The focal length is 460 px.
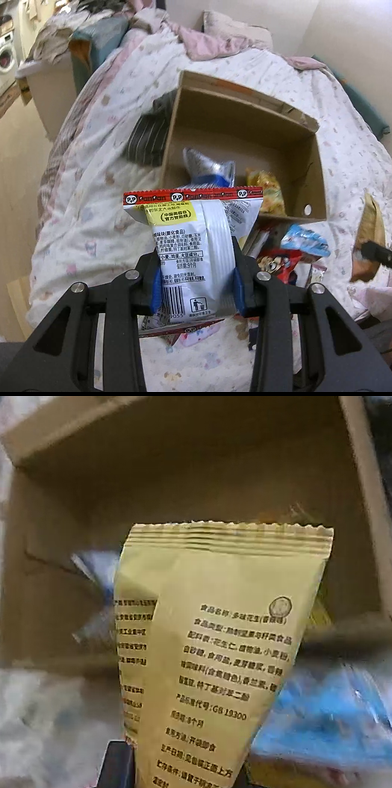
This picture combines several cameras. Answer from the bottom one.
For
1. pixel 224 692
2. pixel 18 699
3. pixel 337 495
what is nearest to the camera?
pixel 224 692

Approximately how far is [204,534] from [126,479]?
1.082 feet

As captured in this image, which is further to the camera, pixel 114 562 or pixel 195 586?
pixel 114 562

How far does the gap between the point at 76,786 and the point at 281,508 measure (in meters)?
0.276

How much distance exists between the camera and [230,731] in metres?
0.088

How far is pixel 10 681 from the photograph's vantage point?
1.538 feet

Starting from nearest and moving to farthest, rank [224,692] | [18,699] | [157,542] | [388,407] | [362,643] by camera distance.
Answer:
[224,692], [157,542], [362,643], [388,407], [18,699]

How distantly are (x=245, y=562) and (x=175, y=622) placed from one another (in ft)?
0.067

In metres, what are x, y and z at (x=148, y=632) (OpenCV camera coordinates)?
(-0.011, 0.010, 0.107)

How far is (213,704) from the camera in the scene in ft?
0.299

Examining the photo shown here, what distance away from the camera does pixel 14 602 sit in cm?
35.4

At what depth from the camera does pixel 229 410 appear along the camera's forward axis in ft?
1.064

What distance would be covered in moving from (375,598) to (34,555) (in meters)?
0.275

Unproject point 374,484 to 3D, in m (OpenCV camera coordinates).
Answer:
(0.098, -0.060, 0.236)

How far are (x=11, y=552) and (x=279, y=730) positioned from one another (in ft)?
0.878

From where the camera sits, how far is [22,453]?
370 mm

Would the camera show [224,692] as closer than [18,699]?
Yes

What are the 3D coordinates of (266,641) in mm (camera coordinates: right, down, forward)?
(14, 10, 88)

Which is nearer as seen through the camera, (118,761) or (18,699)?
(118,761)

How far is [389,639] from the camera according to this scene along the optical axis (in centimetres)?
24.9

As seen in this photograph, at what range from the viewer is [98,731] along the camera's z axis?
1.169ft

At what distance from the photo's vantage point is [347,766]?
0.182m

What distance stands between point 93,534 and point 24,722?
195 millimetres
